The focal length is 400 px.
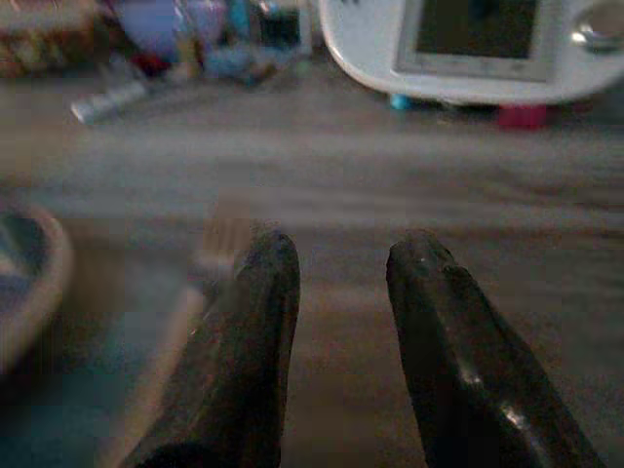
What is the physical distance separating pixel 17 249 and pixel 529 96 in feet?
1.099

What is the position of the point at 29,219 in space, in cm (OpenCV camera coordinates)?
(-12.3, -0.4, 17.2)

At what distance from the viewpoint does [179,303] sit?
0.148 metres

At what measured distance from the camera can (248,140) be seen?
11.47 inches

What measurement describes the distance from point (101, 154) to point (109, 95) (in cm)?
12.6

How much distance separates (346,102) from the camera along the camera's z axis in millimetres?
351

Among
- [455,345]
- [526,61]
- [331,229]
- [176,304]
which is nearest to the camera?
[455,345]

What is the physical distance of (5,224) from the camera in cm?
17.1

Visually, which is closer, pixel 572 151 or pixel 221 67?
pixel 572 151

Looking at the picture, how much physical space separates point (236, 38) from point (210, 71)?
9.3 centimetres

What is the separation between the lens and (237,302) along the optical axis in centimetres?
6.8

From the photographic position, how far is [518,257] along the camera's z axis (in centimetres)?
16.6

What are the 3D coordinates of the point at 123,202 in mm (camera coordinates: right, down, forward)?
(-107, -15, 224)

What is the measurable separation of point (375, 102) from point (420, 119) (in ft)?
0.178

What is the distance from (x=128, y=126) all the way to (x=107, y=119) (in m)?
0.031

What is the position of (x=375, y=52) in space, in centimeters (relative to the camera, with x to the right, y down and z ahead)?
(5.4, -14.8, 32.9)

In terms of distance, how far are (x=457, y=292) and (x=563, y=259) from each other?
12.3 centimetres

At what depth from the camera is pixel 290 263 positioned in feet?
0.277

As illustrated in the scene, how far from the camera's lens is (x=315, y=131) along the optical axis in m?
0.299

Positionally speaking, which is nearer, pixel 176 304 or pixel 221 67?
pixel 176 304

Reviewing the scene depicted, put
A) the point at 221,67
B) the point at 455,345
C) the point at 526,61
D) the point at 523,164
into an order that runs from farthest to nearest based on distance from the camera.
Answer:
the point at 221,67 → the point at 526,61 → the point at 523,164 → the point at 455,345

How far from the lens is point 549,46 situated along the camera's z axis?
0.290 meters

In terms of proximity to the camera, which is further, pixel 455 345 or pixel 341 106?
pixel 341 106
